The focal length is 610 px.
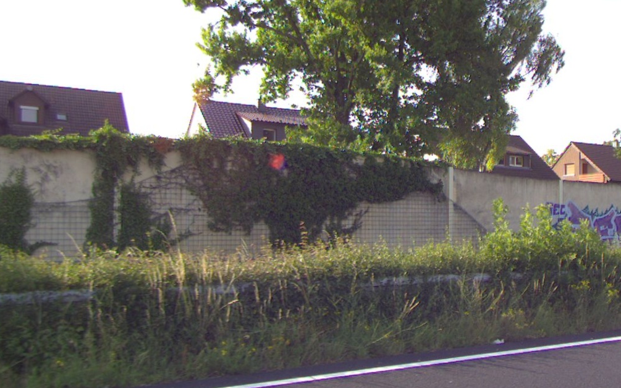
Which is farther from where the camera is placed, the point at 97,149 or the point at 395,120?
the point at 395,120

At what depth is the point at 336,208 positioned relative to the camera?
69.0 ft

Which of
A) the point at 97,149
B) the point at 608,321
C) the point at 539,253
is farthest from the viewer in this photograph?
the point at 97,149

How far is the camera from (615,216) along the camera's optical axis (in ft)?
89.4

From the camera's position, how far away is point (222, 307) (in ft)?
21.6

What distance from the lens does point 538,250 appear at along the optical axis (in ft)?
28.6

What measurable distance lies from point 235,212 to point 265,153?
2.10 metres

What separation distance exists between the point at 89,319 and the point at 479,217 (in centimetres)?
1983

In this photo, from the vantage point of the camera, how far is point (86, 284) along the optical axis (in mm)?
6179

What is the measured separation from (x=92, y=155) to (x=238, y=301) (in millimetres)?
12483

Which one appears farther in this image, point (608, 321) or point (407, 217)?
point (407, 217)

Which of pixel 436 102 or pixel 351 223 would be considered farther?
pixel 436 102

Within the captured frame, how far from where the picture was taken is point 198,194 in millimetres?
19150

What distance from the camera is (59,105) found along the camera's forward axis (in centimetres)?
3984

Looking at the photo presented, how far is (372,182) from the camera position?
2152 cm

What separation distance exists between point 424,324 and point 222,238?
12865mm

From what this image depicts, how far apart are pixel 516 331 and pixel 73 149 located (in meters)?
14.2

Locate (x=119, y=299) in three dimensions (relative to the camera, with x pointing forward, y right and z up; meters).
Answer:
(6.23, -1.87, -1.01)

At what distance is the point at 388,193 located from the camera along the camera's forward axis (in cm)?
2184

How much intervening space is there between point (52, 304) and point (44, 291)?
145mm

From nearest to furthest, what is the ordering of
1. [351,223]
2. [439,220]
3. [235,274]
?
[235,274], [351,223], [439,220]

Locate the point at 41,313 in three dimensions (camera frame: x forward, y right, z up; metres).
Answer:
(5.93, -2.49, -1.07)

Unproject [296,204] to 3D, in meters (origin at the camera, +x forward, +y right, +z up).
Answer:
(20.26, -0.43, -0.35)
